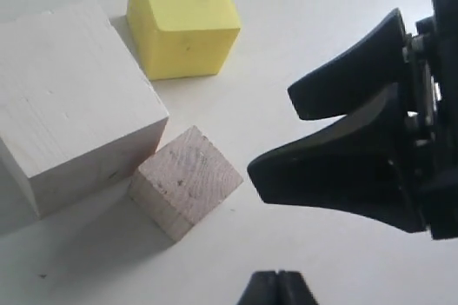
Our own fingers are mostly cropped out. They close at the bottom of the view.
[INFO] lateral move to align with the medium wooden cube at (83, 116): left by 4.0 inches
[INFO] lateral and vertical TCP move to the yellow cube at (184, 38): left by 2.5 inches, then up by 2.6 inches
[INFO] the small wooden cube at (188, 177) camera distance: 10.4 inches
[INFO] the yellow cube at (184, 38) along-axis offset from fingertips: 8.3 inches
